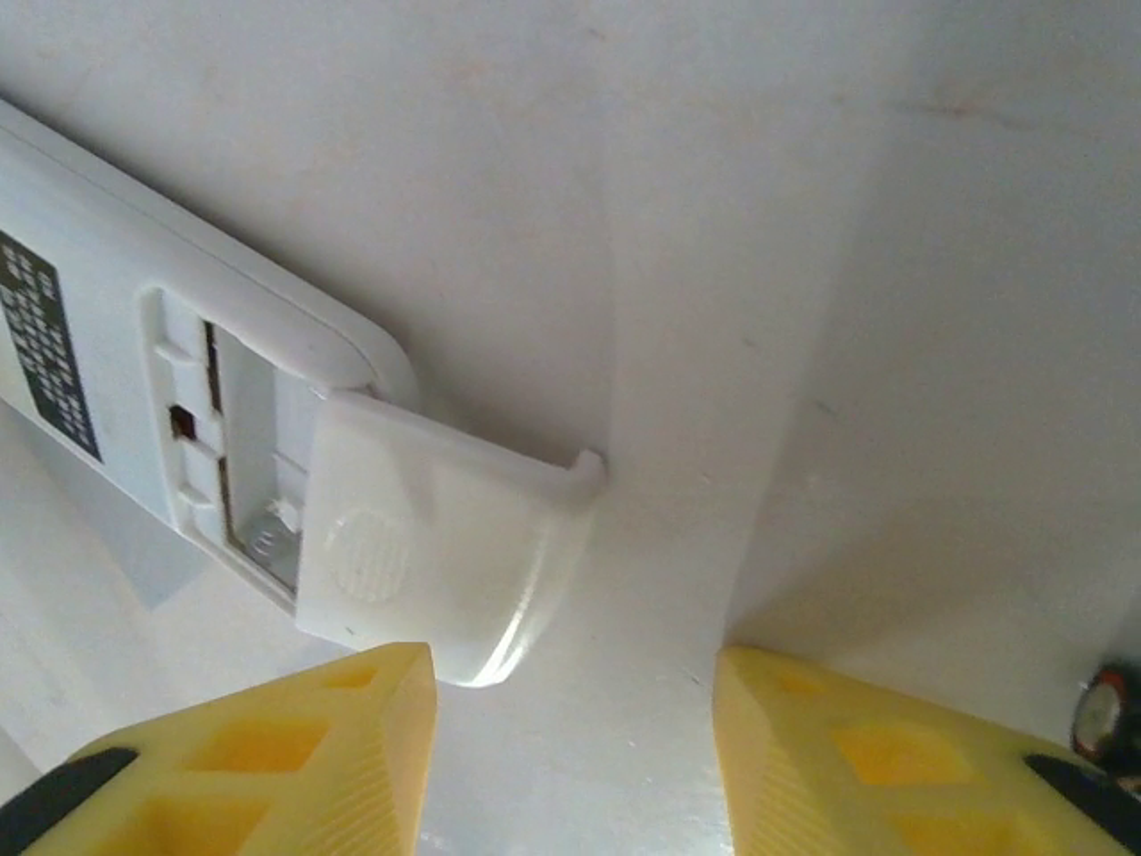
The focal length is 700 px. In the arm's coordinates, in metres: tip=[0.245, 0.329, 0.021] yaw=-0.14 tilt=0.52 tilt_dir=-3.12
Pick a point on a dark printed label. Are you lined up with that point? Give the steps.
Dark printed label: at (36, 339)
Spot straight below the gripper: (607, 635)
Error right in the picture ≈ -0.088 m
Error up in the picture ≈ 0.035 m
Picture right, in the arm's axes = (cos(yaw), sin(yaw)) = (cos(-0.14), sin(-0.14)) = (0.990, -0.140)
Picture up, in the arm's axes = (-sin(yaw), cos(yaw)) = (0.140, 0.990)
Move = error right · picture right + error up · picture up = -0.088 · (0.990, -0.140) + 0.035 · (0.140, 0.990) = (-0.082, 0.047) m
Goal = tip + move = (0.245, 0.329) + (-0.082, 0.047) = (0.163, 0.376) m
Length of the move = √((-0.082)² + 0.047²) = 0.095 m
Lined up (within 0.02 m)? 0.095 ≥ 0.02, so no
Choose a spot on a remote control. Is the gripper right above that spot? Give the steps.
Remote control: at (125, 339)
Spot straight below the gripper: (607, 635)
Error right in the picture ≈ -0.062 m
Error up in the picture ≈ 0.041 m
Picture right, in the arm's axes = (cos(yaw), sin(yaw)) = (cos(-0.14), sin(-0.14)) = (0.990, -0.140)
Picture up, in the arm's axes = (-sin(yaw), cos(yaw)) = (0.140, 0.990)
Move = error right · picture right + error up · picture up = -0.062 · (0.990, -0.140) + 0.041 · (0.140, 0.990) = (-0.056, 0.049) m
Goal = tip + move = (0.245, 0.329) + (-0.056, 0.049) = (0.189, 0.378) m
Length of the move = √((-0.056)² + 0.049²) = 0.074 m
Lined up (within 0.02 m)? 0.074 ≥ 0.02, so no
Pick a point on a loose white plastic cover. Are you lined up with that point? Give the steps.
Loose white plastic cover: at (428, 553)
Spot straight below the gripper: (607, 635)
Error right in the picture ≈ -0.015 m
Error up in the picture ≈ 0.022 m
Picture right, in the arm's axes = (cos(yaw), sin(yaw)) = (cos(-0.14), sin(-0.14)) = (0.990, -0.140)
Picture up, in the arm's axes = (-sin(yaw), cos(yaw)) = (0.140, 0.990)
Move = error right · picture right + error up · picture up = -0.015 · (0.990, -0.140) + 0.022 · (0.140, 0.990) = (-0.012, 0.024) m
Goal = tip + move = (0.245, 0.329) + (-0.012, 0.024) = (0.233, 0.353) m
Length of the move = √((-0.012)² + 0.024²) = 0.027 m
Lined up (within 0.02 m)? 0.027 ≥ 0.02, so no
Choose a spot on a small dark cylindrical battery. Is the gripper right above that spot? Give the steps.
Small dark cylindrical battery: at (1109, 714)
Spot straight below the gripper: (607, 635)
Error right in the picture ≈ 0.054 m
Error up in the picture ≈ 0.021 m (as if seen from straight overhead; perspective puts the point's pixel below the landing spot)
Picture right, in the arm's axes = (cos(yaw), sin(yaw)) = (cos(-0.14), sin(-0.14)) = (0.990, -0.140)
Picture up, in the arm's axes = (-sin(yaw), cos(yaw)) = (0.140, 0.990)
Move = error right · picture right + error up · picture up = 0.054 · (0.990, -0.140) + 0.021 · (0.140, 0.990) = (0.056, 0.013) m
Goal = tip + move = (0.245, 0.329) + (0.056, 0.013) = (0.301, 0.342) m
Length of the move = √(0.056² + 0.013²) = 0.057 m
Lined up (within 0.02 m)? 0.057 ≥ 0.02, so no
